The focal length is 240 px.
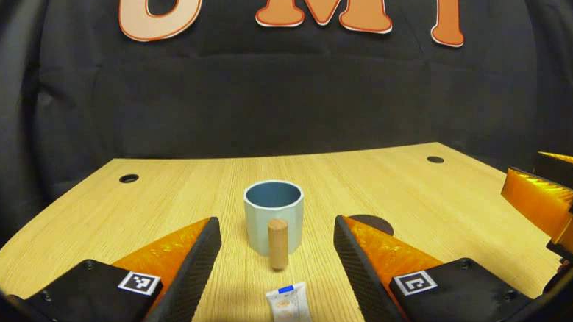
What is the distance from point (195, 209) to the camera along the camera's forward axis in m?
0.41

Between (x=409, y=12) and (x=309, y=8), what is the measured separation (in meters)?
0.32

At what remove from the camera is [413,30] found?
1.756 feet

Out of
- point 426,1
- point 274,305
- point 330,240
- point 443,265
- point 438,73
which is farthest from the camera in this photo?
point 438,73

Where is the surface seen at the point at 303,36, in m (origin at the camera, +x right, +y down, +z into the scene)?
(0.047, -0.366, 0.533)

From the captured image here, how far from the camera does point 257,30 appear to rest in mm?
513

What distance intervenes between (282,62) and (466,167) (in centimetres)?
62.0

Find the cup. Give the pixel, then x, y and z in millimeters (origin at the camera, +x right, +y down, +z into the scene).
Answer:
[273, 215], at (-15, 75, 277)

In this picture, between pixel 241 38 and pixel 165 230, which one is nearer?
pixel 165 230

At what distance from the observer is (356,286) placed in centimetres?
10.5

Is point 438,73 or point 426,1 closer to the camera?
point 426,1

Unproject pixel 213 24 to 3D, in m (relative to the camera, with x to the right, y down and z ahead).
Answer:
(-0.188, -0.393, 0.489)

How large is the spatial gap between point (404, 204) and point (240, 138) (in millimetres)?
474

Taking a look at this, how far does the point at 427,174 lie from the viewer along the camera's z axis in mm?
512

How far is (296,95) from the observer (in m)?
0.62

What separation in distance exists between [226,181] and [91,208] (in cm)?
32.2

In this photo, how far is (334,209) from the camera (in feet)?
1.36

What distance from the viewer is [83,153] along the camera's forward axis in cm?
62.0
